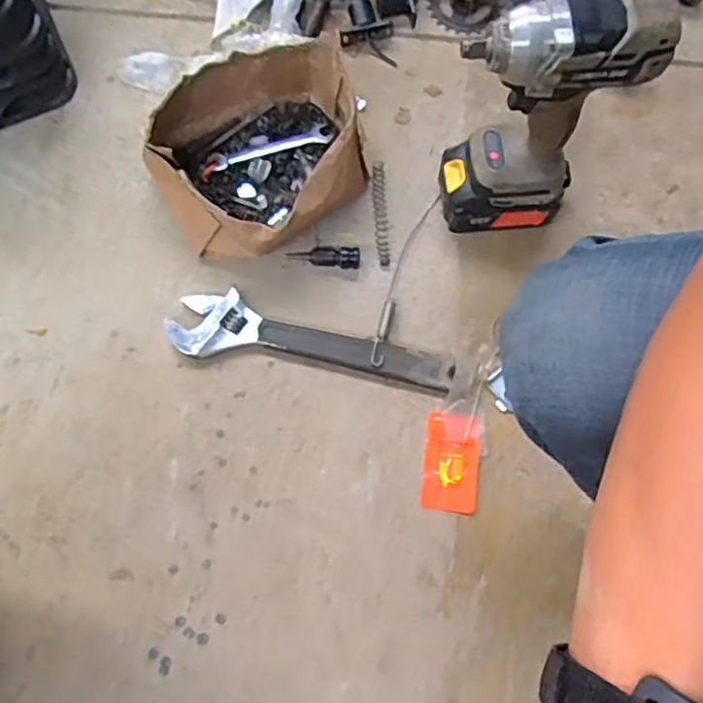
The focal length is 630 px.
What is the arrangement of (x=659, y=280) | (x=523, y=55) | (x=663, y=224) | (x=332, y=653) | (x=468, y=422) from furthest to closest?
1. (x=663, y=224)
2. (x=468, y=422)
3. (x=332, y=653)
4. (x=523, y=55)
5. (x=659, y=280)

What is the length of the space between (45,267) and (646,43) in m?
0.564

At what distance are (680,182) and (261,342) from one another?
18.99 inches

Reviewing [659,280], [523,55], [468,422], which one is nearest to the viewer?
[659,280]

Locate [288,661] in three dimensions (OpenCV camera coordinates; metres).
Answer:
(-0.054, 0.265, 0.543)

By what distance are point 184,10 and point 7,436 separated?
0.514 meters

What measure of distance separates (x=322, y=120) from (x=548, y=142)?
0.257 meters

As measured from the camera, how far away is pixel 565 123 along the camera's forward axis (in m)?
0.524

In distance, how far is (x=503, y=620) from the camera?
0.557m

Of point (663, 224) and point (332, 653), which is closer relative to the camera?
point (332, 653)

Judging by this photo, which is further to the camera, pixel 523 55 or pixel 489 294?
pixel 489 294

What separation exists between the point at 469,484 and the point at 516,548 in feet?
0.230

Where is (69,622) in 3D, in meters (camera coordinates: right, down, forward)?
(-0.243, 0.234, 0.546)

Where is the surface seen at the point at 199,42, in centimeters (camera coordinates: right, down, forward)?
(-17.4, -35.4, 72.6)

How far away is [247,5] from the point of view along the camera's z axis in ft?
2.358

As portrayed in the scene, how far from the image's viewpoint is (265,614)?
55.0 centimetres

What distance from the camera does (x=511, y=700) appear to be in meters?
0.540

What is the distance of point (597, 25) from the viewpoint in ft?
1.424

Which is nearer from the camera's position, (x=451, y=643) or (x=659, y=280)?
(x=659, y=280)

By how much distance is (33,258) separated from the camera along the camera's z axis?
642mm

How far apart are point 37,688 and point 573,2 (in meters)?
0.669

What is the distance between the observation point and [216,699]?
1.748 feet

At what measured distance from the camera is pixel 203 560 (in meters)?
0.564
